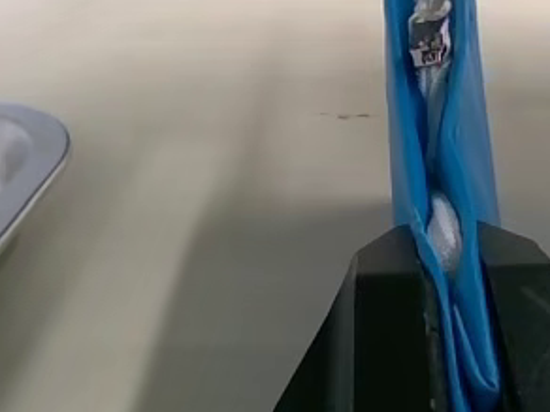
> Judging from the image, how far is point (95, 232) from point (42, 183)? Report lengths in cm.
2.2
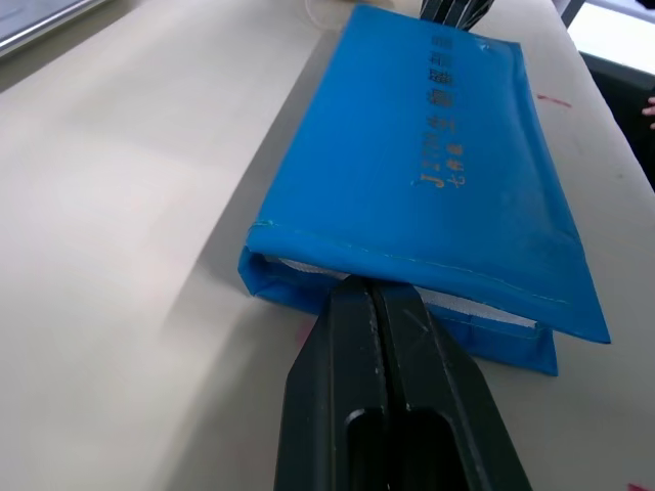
> Judging from the image, how far is point (165, 98) from point (171, 82)? Report lengths in cm.
1.2
